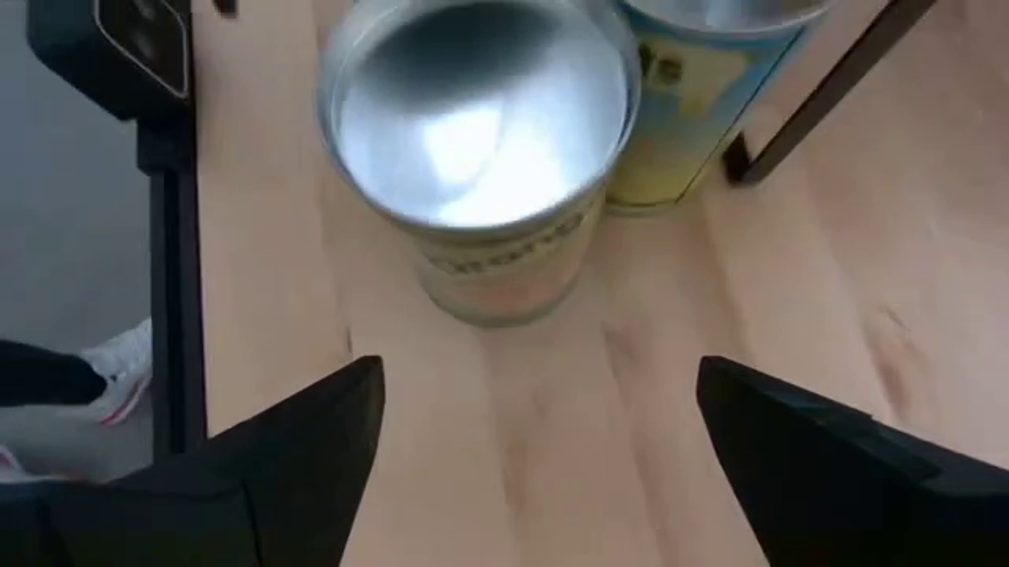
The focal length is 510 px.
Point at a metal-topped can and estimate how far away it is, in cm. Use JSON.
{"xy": [481, 88], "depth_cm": 10.6}
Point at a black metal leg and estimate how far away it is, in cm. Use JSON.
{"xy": [748, 170], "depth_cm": 19.3}
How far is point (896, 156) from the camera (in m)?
0.20
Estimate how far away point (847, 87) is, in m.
0.14
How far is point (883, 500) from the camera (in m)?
0.06
